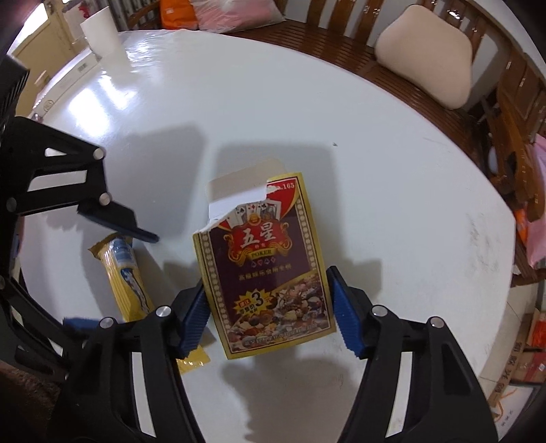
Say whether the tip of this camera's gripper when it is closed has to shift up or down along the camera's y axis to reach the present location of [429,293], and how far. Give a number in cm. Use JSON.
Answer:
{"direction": "down", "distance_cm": 2.1}

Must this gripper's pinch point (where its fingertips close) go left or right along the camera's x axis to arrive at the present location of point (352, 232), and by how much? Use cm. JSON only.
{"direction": "right", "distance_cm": 5.3}

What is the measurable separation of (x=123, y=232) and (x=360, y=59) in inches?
34.76

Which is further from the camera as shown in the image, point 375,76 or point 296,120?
point 375,76

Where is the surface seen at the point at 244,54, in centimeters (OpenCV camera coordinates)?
(-3.6, -20.7, 20.3)

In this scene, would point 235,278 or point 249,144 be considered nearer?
point 235,278

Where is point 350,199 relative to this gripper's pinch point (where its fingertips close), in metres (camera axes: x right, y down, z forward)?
(0.055, -0.051, 0.015)

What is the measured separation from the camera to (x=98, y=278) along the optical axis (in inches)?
4.70

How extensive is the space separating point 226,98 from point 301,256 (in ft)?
0.533

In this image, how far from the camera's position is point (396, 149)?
16.1cm

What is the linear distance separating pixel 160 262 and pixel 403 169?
0.206m

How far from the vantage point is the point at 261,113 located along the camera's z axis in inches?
6.59

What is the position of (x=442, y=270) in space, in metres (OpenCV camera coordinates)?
(0.140, 0.042, 0.127)

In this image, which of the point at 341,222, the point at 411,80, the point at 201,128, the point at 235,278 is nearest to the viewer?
the point at 235,278

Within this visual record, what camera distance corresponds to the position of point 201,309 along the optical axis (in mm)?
85

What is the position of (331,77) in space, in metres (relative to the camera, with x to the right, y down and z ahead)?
(0.066, -0.160, 0.191)

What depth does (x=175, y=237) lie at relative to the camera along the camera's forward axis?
13.3cm

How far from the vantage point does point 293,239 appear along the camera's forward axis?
0.335 ft

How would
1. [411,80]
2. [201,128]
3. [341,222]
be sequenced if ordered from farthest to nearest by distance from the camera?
[411,80] > [201,128] > [341,222]

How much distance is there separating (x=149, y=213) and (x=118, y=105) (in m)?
0.173

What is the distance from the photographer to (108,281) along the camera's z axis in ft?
0.393

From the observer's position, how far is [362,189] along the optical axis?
147mm

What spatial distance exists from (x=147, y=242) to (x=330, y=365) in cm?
14.7

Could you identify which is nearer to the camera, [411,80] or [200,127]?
[200,127]

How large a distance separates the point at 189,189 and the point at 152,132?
0.272ft

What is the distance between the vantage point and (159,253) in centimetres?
12.9

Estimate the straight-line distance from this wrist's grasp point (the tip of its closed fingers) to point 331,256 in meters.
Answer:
0.038
